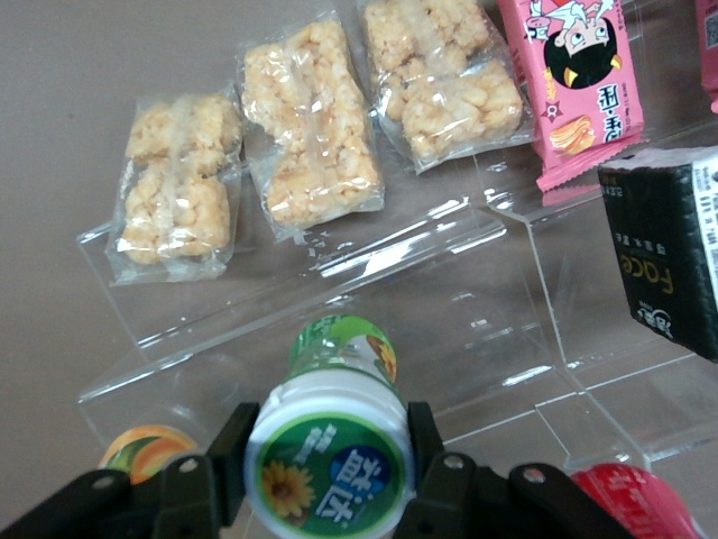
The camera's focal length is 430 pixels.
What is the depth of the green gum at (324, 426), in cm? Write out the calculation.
Physical span ~ 4.5 cm
Endpoints: (252, 426), (408, 426)
Span in pixels = 408 - 252 = 156 px
Depth = focal length * physical span / span in pixels = 430 * 4.5 / 156 = 12.4 cm
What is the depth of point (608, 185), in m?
0.18
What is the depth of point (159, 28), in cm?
26.5
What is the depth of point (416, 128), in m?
0.22
